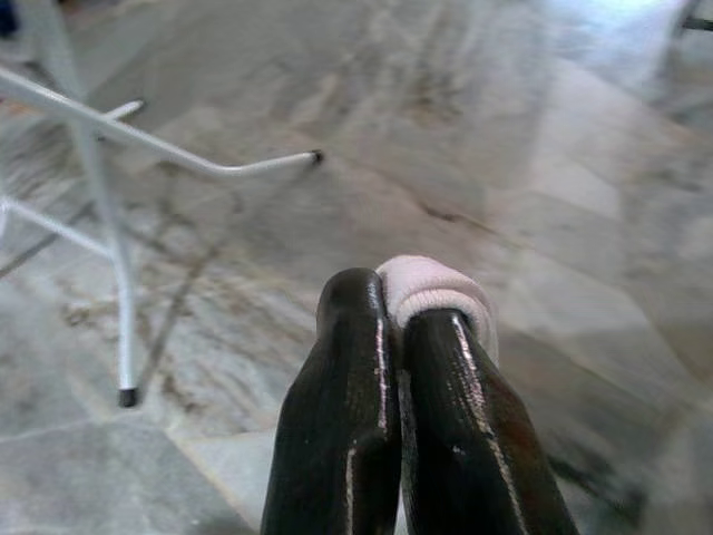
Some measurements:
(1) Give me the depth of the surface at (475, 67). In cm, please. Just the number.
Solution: 104.4
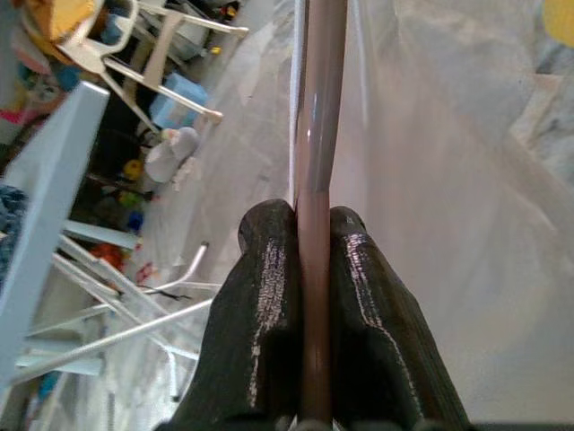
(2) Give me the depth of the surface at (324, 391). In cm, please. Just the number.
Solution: 6.5
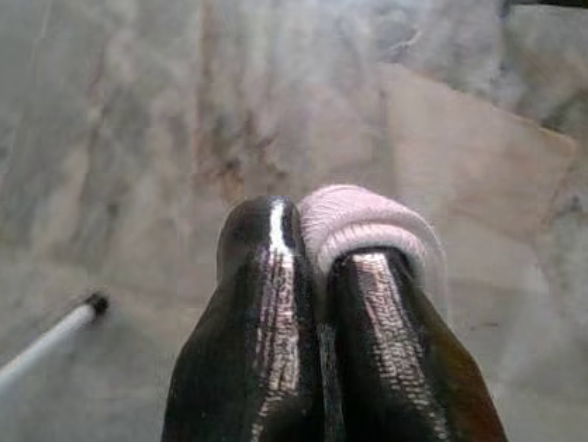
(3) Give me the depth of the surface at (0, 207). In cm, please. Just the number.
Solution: 85.3
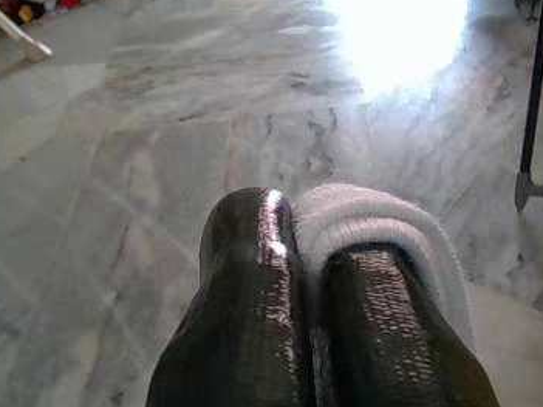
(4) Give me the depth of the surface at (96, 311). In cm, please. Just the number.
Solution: 105.3
